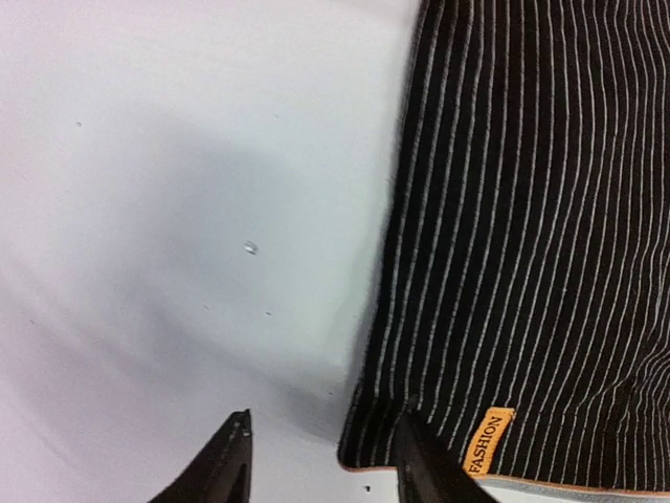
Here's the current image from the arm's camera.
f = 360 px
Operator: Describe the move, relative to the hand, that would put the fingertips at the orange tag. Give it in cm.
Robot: right 5.1, down 2.0, back 0.5
